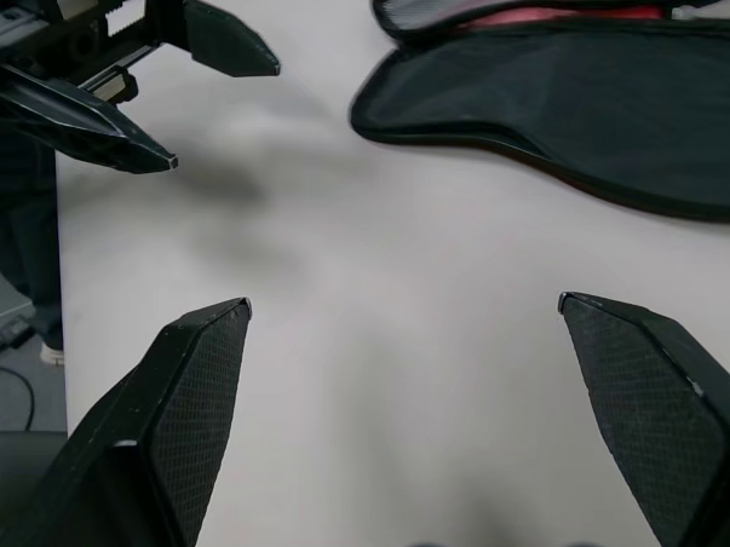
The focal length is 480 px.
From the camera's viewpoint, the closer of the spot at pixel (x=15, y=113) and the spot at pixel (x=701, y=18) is the spot at pixel (x=15, y=113).
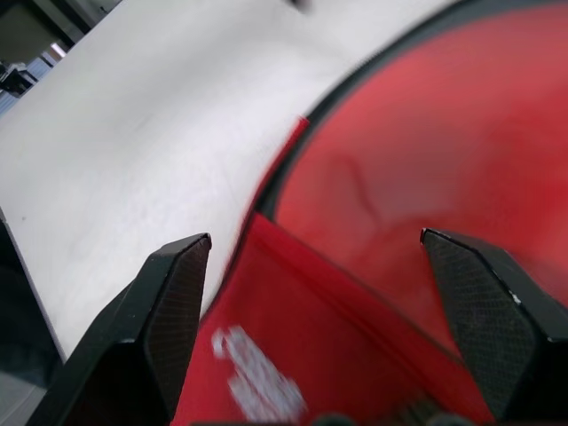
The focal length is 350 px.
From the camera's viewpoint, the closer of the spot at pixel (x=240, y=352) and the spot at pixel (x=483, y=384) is the spot at pixel (x=483, y=384).
